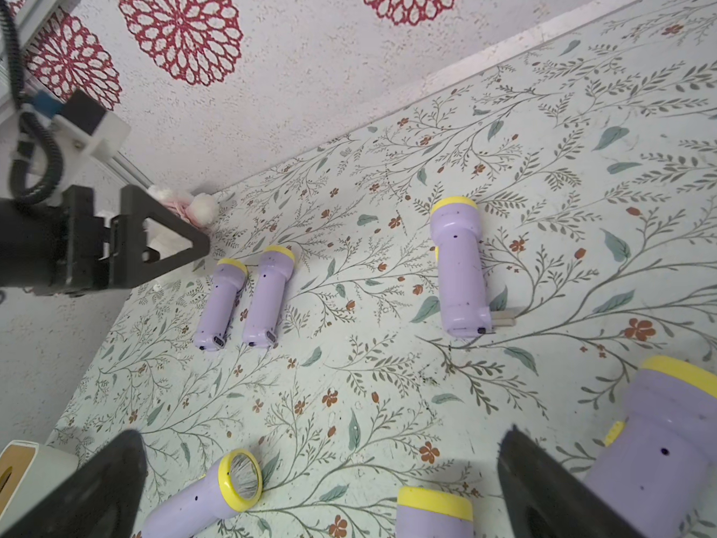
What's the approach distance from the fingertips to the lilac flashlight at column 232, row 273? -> 0.386 meters.
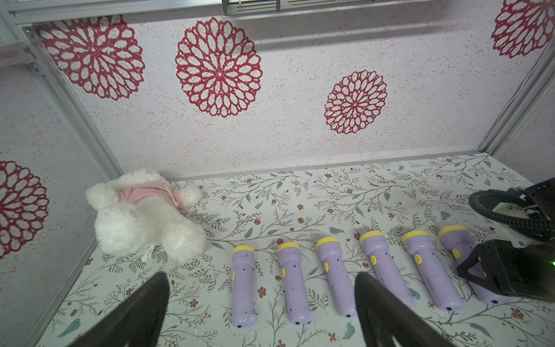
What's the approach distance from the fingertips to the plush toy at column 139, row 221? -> 0.182 meters.
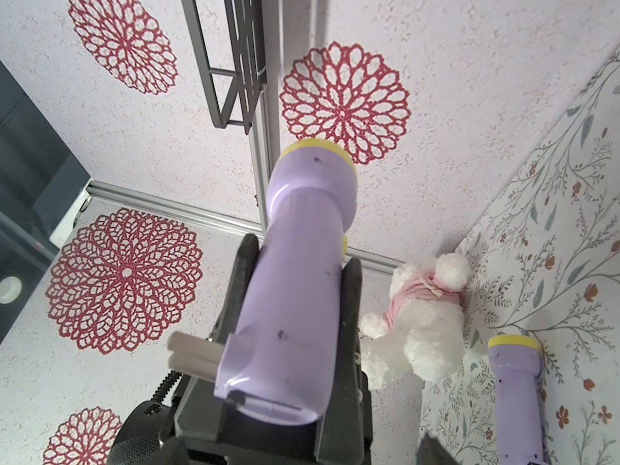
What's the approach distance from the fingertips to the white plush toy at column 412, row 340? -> 0.305 meters.
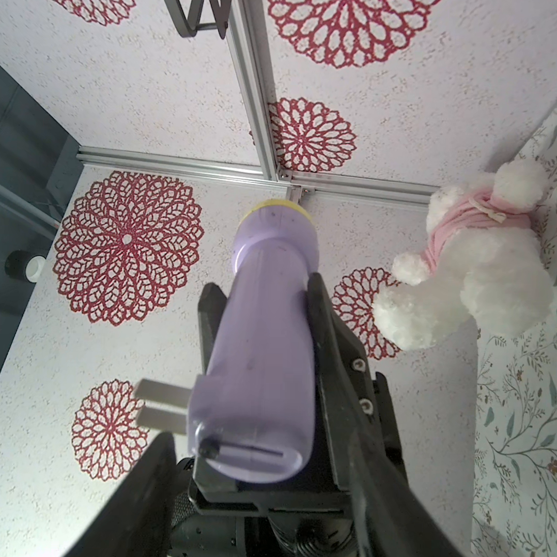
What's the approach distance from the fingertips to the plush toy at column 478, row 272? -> 0.241 meters.
